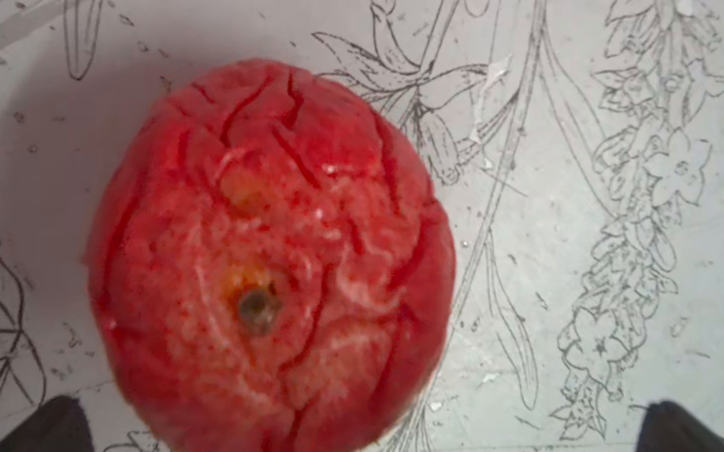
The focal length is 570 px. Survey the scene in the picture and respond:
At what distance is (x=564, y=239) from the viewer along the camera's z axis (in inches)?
6.26

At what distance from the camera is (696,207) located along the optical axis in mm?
164

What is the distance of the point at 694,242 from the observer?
166 millimetres

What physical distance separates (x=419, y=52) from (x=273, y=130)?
6.9 cm

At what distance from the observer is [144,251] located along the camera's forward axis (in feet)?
0.27

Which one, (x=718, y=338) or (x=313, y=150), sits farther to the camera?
(x=718, y=338)

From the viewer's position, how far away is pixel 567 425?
169 mm

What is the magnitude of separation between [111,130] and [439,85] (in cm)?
8.1

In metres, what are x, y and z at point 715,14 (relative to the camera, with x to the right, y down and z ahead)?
(0.101, -0.057, 0.155)

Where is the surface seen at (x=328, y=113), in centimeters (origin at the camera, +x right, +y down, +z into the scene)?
(-0.5, -1.8, 9.1)

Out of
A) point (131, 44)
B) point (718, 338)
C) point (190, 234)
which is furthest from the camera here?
point (718, 338)

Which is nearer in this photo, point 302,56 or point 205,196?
point 205,196

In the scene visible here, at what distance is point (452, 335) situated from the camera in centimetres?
15.9

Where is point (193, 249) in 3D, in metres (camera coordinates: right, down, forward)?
(-0.024, 0.002, 0.082)

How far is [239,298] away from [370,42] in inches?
3.12

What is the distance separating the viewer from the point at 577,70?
15.1 centimetres

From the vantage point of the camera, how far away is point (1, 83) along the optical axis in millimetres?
128

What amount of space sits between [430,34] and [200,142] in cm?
8.0

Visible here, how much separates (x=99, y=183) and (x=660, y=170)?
0.15m

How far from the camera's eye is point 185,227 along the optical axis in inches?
3.22

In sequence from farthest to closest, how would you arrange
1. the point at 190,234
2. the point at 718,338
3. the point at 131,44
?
1. the point at 718,338
2. the point at 131,44
3. the point at 190,234

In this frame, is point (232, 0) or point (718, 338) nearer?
point (232, 0)

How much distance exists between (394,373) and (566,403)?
0.308 feet
